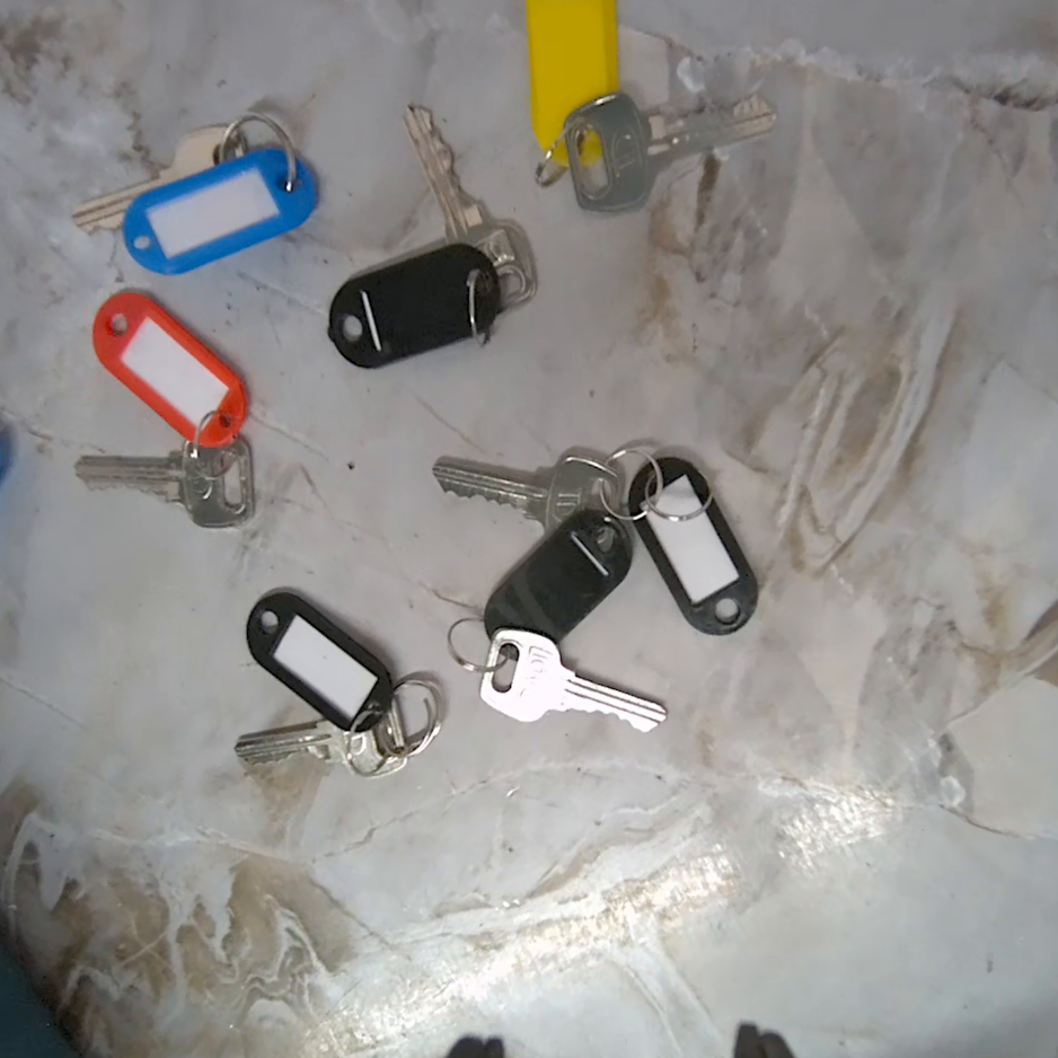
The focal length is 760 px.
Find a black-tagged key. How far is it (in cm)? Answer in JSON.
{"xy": [302, 649], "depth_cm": 21.8}
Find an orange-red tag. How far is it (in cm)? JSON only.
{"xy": [152, 352], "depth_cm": 20.8}
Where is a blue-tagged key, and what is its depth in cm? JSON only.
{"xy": [220, 211], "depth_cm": 19.4}
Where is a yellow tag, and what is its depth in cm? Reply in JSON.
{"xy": [550, 18], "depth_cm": 18.8}
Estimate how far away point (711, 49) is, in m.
0.189
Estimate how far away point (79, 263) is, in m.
0.209
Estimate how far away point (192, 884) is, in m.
0.238
